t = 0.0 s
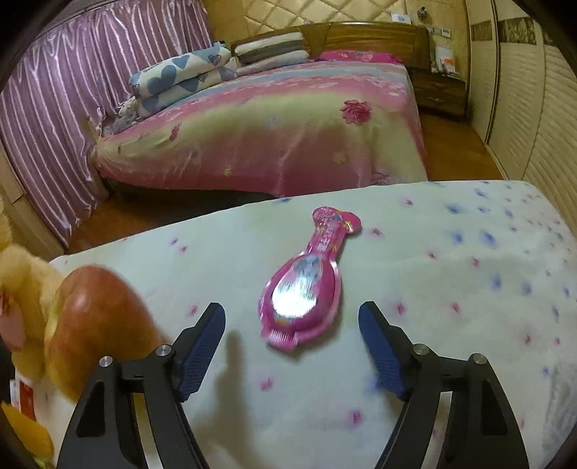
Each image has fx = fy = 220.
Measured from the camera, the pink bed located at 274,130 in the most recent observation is 39.0 cm away.
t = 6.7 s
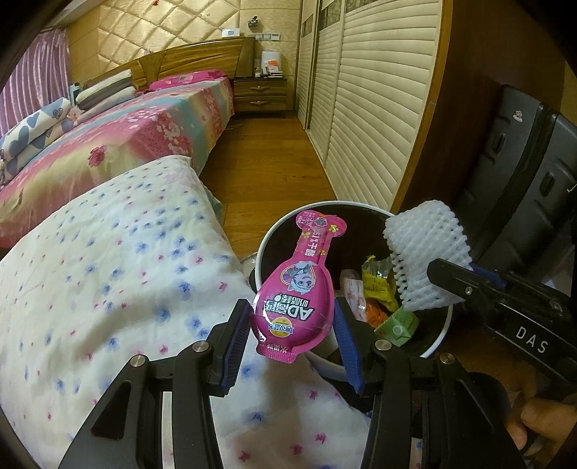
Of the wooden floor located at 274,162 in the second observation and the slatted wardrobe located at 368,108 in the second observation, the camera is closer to the slatted wardrobe.
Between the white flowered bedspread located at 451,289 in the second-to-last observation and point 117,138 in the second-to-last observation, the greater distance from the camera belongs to point 117,138 in the second-to-last observation.
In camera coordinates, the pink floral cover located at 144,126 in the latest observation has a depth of 49.1 cm.
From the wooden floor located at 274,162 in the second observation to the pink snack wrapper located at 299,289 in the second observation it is 135.0 cm.
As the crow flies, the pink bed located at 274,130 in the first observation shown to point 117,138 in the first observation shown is 95.7 cm.
